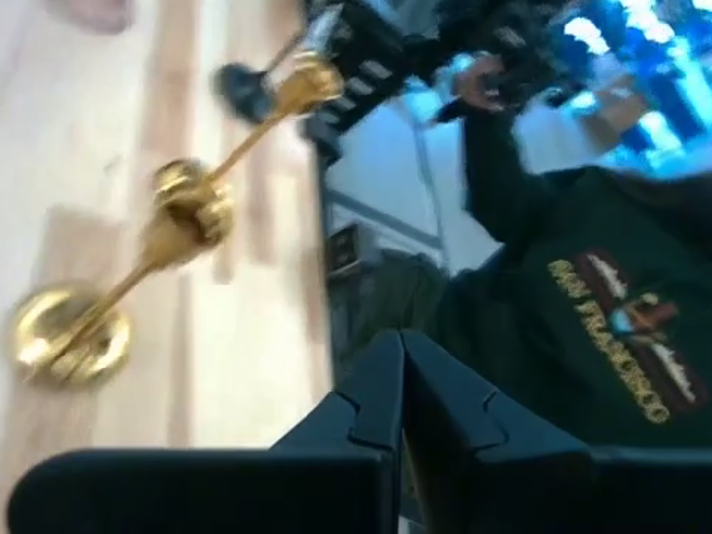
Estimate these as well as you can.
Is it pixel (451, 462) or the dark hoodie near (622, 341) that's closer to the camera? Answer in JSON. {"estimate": "pixel (451, 462)"}
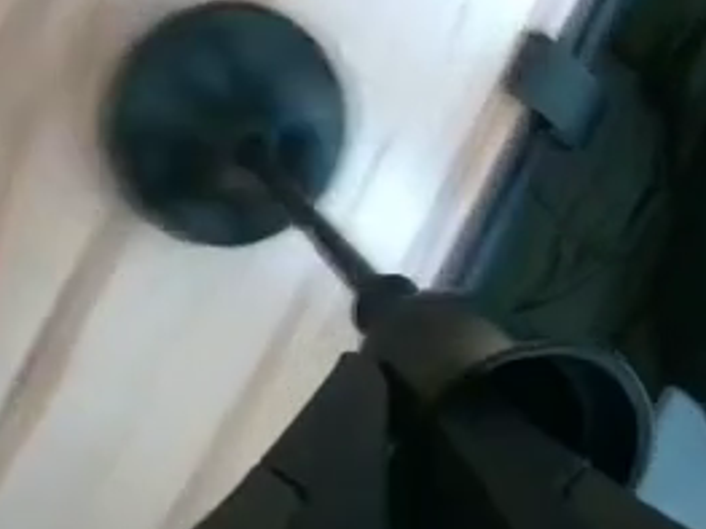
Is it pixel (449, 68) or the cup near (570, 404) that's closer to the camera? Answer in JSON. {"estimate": "cup near (570, 404)"}
